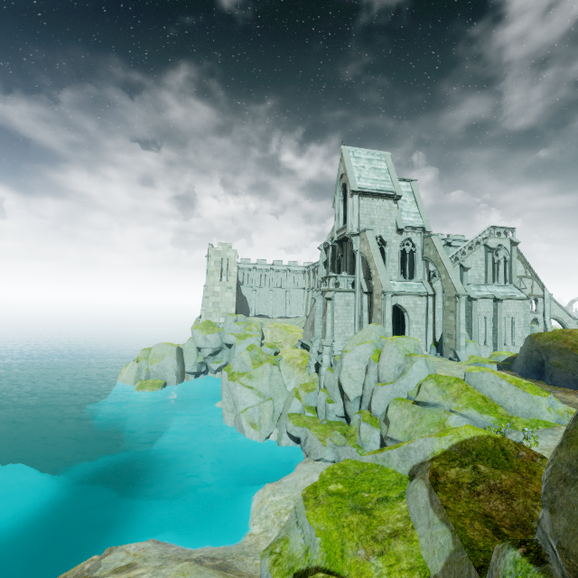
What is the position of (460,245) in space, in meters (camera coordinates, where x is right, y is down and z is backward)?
(20.13, -5.15, -34.00)

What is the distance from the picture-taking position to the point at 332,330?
2762 cm

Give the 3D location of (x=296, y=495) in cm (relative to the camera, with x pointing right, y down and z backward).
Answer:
(44, 1185, -1659)

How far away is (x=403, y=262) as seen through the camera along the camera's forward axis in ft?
107

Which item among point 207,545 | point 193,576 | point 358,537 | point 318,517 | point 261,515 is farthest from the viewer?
point 261,515

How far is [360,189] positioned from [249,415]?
23.8m

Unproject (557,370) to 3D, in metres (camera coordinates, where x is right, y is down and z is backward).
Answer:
(16.39, 4.98, -17.62)

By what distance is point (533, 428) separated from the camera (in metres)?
11.8

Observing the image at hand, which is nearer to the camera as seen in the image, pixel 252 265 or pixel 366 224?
pixel 366 224

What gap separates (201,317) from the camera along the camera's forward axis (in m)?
46.8

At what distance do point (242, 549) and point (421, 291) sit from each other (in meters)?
24.4

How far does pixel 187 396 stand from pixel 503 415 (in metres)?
37.3

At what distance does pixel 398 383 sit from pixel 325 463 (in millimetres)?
8036

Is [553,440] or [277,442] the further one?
[277,442]

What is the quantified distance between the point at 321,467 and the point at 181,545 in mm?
9250

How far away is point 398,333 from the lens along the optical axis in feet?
106

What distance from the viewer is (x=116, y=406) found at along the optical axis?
36750 mm

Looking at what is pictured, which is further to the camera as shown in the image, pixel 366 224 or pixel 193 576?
pixel 366 224

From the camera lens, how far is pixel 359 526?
4.54 m

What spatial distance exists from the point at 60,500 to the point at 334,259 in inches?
1236

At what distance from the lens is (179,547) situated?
1397cm

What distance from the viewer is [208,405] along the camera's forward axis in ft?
114

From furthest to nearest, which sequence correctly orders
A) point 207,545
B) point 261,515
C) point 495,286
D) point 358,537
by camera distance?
point 495,286
point 261,515
point 207,545
point 358,537
